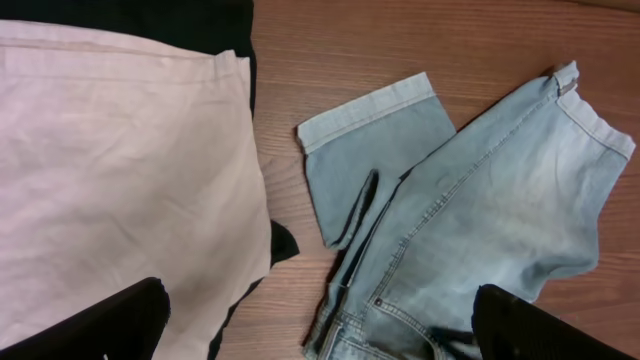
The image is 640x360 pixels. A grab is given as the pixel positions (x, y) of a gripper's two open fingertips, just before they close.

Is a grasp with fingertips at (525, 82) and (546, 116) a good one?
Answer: No

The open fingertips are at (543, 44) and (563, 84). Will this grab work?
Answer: No

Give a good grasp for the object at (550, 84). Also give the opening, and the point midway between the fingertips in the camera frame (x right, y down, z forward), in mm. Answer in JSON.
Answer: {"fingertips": [[552, 64], [568, 96]], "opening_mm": 52, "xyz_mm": [353, -148, 475]}

